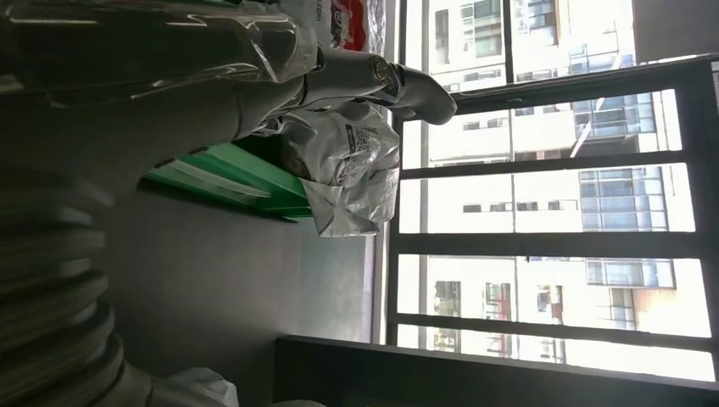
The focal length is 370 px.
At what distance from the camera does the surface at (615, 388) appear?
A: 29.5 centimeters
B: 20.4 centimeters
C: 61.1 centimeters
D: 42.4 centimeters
A
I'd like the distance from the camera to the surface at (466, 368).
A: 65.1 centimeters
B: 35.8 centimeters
B
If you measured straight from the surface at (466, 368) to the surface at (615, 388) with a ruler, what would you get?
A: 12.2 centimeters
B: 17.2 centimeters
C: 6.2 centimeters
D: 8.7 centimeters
A
